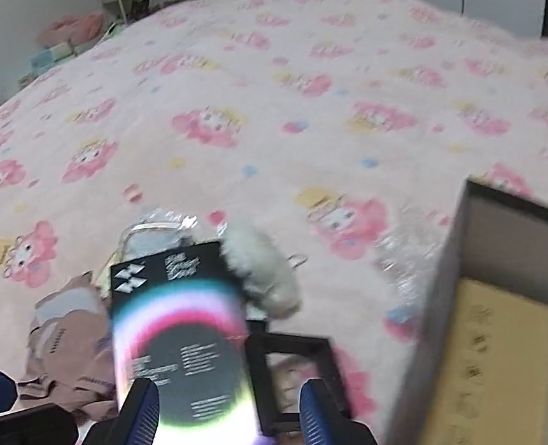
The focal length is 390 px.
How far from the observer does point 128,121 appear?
49.9 cm

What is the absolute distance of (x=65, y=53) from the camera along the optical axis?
1.64m

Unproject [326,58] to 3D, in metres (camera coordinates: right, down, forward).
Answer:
(0.103, -0.305, 0.683)

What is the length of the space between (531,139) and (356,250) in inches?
14.60

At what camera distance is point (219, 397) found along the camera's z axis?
238mm

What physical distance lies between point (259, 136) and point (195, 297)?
259mm

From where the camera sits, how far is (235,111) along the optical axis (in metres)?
0.52

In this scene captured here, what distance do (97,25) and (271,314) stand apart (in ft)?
6.70

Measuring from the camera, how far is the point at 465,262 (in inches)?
12.61

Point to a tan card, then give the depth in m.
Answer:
[487,379], 0.243 m

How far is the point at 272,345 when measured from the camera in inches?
10.76

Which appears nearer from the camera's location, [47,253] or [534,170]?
[47,253]

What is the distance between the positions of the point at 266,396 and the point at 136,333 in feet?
0.36

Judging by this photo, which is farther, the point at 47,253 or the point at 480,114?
the point at 480,114

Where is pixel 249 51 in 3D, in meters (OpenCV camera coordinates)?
(-0.036, -0.318, 0.680)

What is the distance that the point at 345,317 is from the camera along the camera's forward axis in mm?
309

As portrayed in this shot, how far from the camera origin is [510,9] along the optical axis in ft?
4.30

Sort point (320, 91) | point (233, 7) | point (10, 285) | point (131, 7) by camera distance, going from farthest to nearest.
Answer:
point (131, 7) > point (233, 7) > point (320, 91) > point (10, 285)
